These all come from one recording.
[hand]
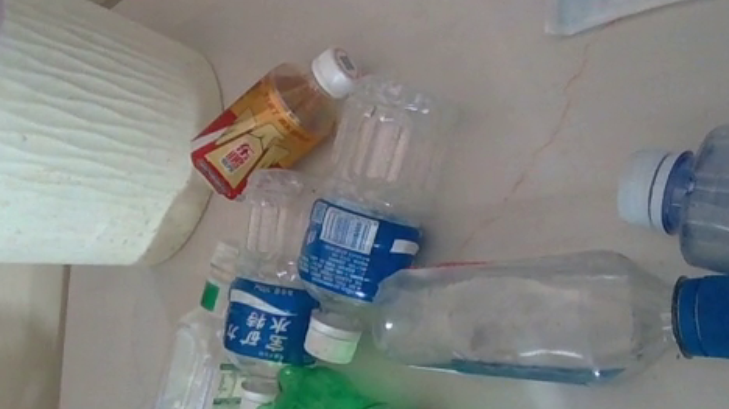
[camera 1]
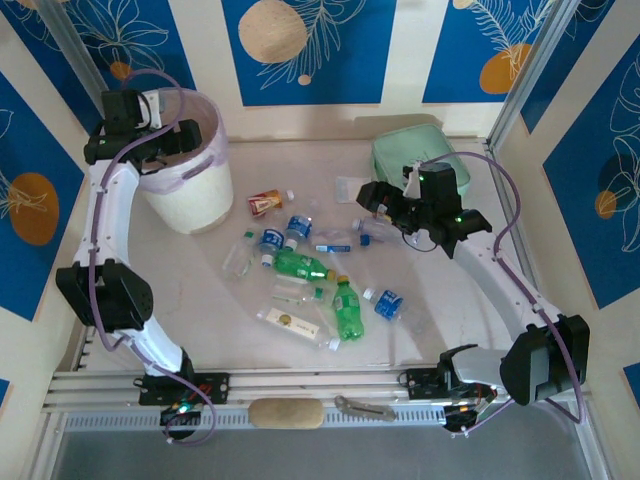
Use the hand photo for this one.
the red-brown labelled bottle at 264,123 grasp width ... 2.3 inches.
